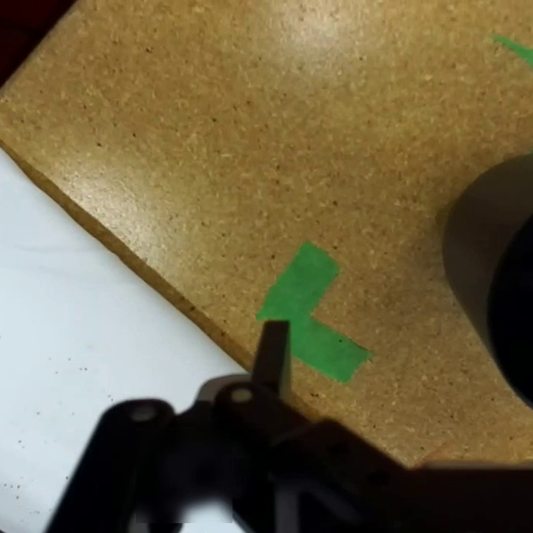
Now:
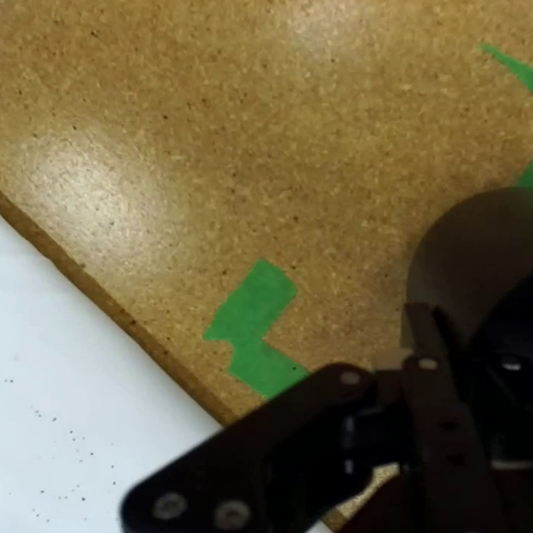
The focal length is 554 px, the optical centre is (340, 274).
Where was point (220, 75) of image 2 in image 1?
[261, 78]
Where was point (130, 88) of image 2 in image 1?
[182, 96]
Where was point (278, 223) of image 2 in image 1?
[319, 208]
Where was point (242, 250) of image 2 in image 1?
[288, 235]
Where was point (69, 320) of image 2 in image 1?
[136, 309]
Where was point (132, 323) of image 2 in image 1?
[192, 309]
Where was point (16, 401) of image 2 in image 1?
[89, 388]
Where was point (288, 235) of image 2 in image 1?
[329, 219]
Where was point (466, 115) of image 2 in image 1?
[483, 98]
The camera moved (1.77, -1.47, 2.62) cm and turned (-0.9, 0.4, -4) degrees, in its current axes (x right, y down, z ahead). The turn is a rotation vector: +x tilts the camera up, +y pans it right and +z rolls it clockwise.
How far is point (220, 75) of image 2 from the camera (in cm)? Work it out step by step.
Same point in image 1: (261, 78)
Lens distortion: small
With the camera's turn undone = (261, 78) rotated by (0.9, -0.4, 4) degrees = (271, 63)
Disparity in x = 271 - 220 = 51 px
Pixels from centre = 271 - 340 = -69 px
Depth = (focal length * move right - pixels from centre * move ahead) / disparity = (554 * 1.77 - (-69) * 2.62) / 51 = (980.58 - (-180.78)) / 51 = 1161.36 / 51 = 22.8 cm
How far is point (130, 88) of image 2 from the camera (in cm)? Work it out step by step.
Same point in image 1: (182, 96)
Lens distortion: small
With the camera's turn undone = (182, 96) rotated by (0.9, -0.4, 4) degrees = (190, 75)
Disparity in x = 190 - 130 = 60 px
Pixels from centre = 190 - 340 = -150 px
Depth = (focal length * move right - pixels from centre * move ahead) / disparity = (554 * 1.77 - (-150) * 2.62) / 60 = (980.58 - (-393)) / 60 = 1373.58 / 60 = 22.9 cm
